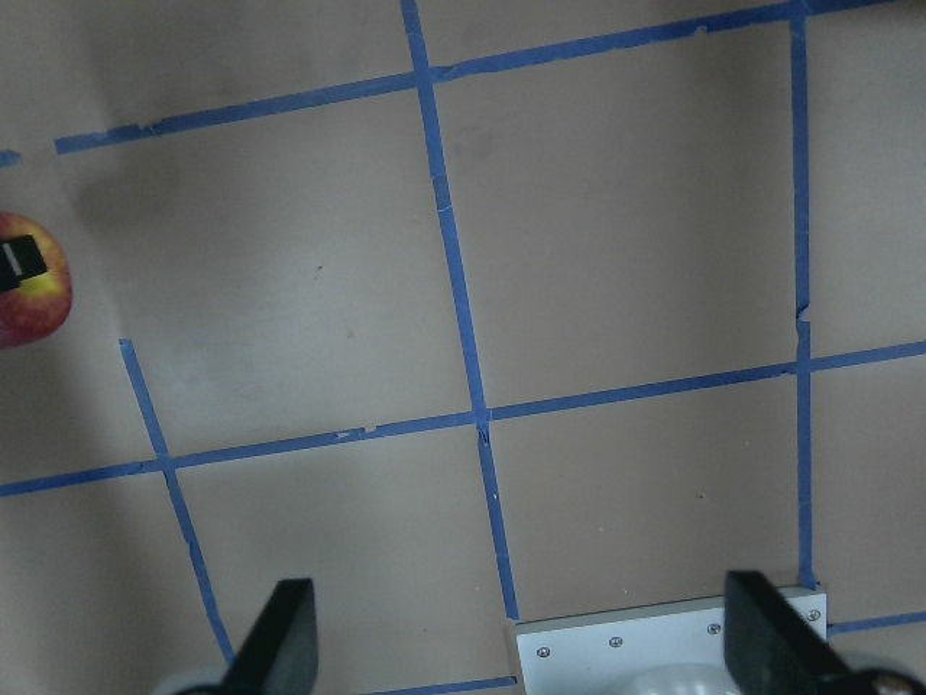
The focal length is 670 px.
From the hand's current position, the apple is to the left.
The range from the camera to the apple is 37 cm.
